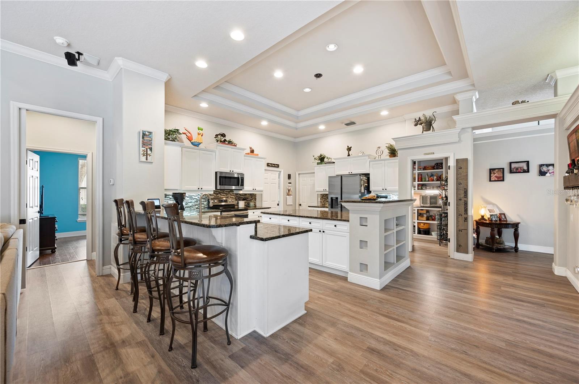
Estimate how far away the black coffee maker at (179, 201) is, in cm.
353.5
